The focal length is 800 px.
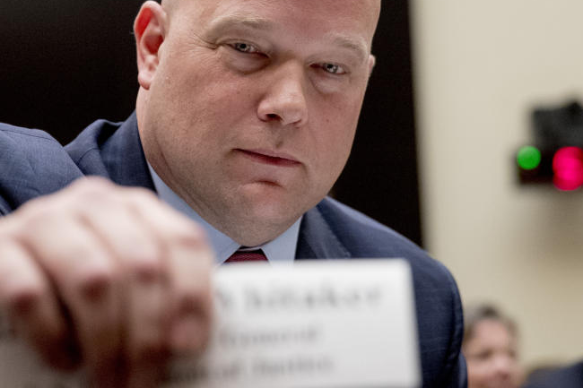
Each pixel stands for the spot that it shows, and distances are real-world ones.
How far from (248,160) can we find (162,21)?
0.78ft

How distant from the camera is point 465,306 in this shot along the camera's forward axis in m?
2.40

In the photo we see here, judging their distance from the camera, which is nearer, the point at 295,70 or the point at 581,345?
the point at 295,70

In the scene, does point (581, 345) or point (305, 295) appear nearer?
point (305, 295)

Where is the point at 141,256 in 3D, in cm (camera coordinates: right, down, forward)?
(-6, 3, 32)

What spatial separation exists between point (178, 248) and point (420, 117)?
1.79 m

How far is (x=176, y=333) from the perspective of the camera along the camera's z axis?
34 cm

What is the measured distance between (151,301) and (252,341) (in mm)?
69

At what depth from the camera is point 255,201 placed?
30.5 inches

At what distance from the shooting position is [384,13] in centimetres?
179

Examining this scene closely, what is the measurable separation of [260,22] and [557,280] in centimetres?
210

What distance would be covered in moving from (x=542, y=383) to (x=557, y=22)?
190 centimetres

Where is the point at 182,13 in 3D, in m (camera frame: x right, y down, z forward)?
(-0.12, -0.20, 0.85)

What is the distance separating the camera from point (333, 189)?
4.68ft

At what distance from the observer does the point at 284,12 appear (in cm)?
75

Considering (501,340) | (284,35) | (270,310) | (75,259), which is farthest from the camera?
(501,340)

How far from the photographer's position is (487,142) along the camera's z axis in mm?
2504

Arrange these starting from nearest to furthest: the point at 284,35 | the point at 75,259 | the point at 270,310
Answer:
the point at 75,259 < the point at 270,310 < the point at 284,35

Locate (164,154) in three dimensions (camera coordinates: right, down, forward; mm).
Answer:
(-137, -42, 852)

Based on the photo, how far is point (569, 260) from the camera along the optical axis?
8.69 ft

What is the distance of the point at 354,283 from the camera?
0.40 m

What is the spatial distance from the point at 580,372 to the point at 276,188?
43 centimetres
